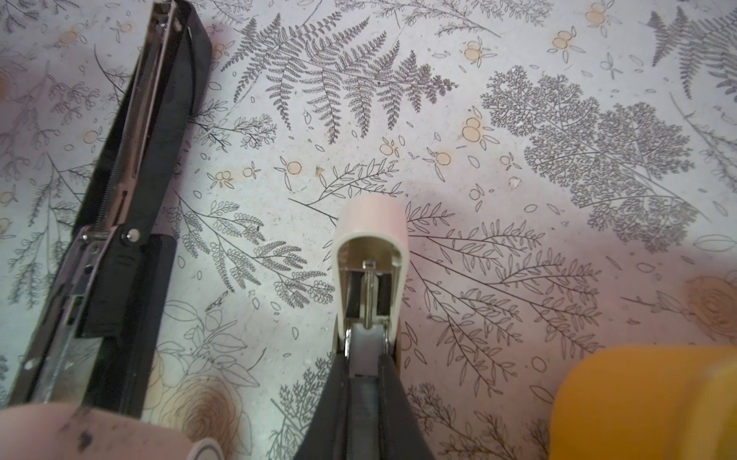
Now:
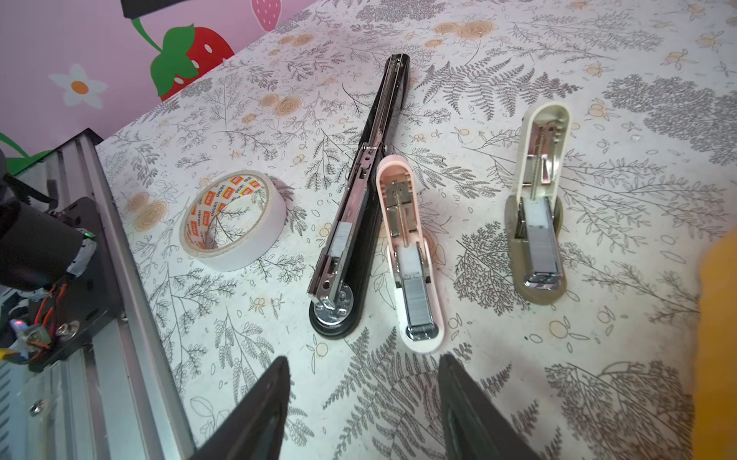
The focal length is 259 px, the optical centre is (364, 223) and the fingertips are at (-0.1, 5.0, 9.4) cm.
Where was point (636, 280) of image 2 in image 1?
[500, 442]
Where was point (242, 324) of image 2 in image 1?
out of view
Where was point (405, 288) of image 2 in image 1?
out of view
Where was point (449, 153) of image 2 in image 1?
[269, 213]
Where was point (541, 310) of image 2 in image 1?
out of view
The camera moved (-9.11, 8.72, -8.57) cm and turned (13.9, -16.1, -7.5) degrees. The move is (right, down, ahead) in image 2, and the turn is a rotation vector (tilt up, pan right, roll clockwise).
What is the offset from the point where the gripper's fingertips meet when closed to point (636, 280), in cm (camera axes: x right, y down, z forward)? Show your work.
In image 1: (500, 442)
Lens distortion: small
With the camera's turn undone = (500, 442) rotated by (-13.9, 16.1, 7.5) degrees = (635, 709)
Shift in y = 709 - 280 = 429 px
Pixels from centre = 709 - 223 = 486 px
Depth = (focal length · move down - pixels from centre · move ahead) / shift = (259 · 8.72 - 486 · (-8.57)) / 429 = (2258.48 - (-4165.02)) / 429 = 6423.5 / 429 = 15.0 cm
Right of the camera ≈ 15.8 cm
Down from the camera ≈ 3.1 cm
From the fingertips = (right, down, depth) - fingertips = (15.8, 3.1, 15.0) - (-0.1, 5.0, 9.4) = (15.9, -1.9, 5.6) cm
Between the fingers? no
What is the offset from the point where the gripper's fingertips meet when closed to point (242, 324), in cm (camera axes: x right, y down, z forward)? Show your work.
In image 1: out of view, so can't triangulate
Depth by eye ≈ 19.6 cm
Right of the camera ≈ -9.3 cm
Down from the camera ≈ 7.2 cm
From the fingertips = (right, down, depth) - fingertips = (-9.3, 7.2, 19.6) - (-0.1, 5.0, 9.4) = (-9.2, 2.2, 10.2) cm
Between the fingers? no
